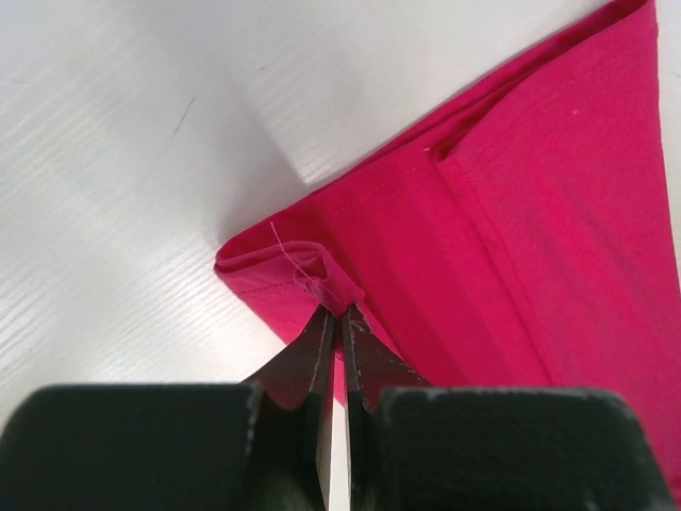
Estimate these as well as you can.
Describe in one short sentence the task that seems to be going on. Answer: The gripper seems to be folding or moving a piece of cloth by its corner.
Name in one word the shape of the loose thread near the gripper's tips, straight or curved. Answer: Curved
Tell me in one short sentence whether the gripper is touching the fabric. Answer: Yes, the gripper's tips are pinching the fabric near a corner.
Which is farther away in this picture, the spot at (201, 274) or the spot at (561, 315)? Answer: the spot at (561, 315)
